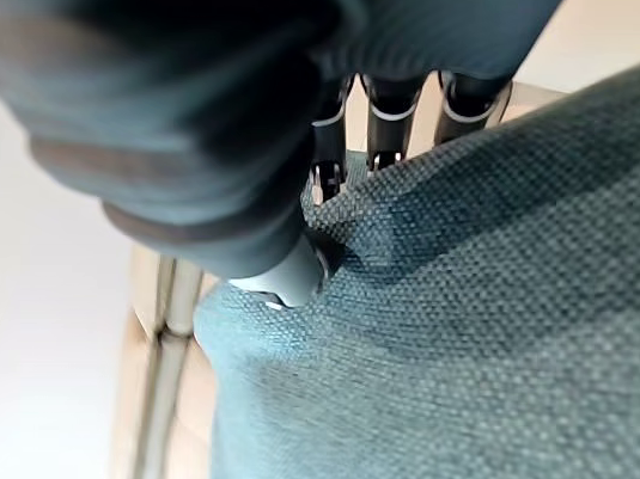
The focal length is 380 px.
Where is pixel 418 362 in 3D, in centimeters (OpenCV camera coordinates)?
(2.8, 3.5, 10.3)

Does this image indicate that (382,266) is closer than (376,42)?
No

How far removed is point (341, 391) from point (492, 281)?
5.7 cm

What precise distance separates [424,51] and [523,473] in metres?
0.088

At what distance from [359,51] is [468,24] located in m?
0.020

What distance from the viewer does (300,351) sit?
0.121 meters

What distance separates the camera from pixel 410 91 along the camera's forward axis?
10.5 cm

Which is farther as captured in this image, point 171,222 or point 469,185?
point 469,185

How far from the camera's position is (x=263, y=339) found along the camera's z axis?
0.128 meters

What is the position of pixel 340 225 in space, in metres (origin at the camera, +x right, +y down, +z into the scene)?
(0.006, -0.004, 0.115)

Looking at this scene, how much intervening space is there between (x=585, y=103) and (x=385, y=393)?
8.8 centimetres

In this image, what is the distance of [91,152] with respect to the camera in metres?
0.057

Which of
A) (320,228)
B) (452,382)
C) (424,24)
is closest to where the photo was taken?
(424,24)

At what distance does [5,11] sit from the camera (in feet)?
0.131

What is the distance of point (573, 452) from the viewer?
0.072 meters

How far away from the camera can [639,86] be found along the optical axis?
80 millimetres

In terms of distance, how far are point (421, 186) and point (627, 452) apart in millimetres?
72

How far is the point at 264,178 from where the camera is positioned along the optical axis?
0.224ft

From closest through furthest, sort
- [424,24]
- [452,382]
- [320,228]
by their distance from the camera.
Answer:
[424,24], [452,382], [320,228]

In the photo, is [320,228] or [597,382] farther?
[320,228]

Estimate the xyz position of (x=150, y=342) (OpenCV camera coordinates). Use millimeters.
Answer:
(-377, 230, 807)

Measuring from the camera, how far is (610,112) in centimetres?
8.3

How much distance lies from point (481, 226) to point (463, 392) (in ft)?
0.137
